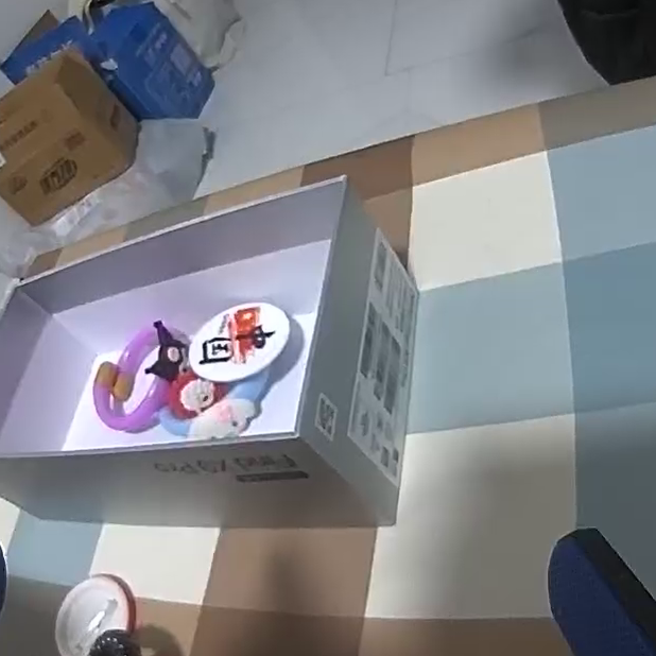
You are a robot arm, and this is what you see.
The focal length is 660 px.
1. To get the grey cardboard box at 324,446 onto the printed round badge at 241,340, is the required image direction down or up?
up
2. The gripper's maximum opening is 9 cm. Is the printed round badge too wide to go between the fingers? Reply YES or NO.
NO.
3. Look at the printed round badge. Is the grey cardboard box at 324,446 closer to the camera than that, or farther?
closer
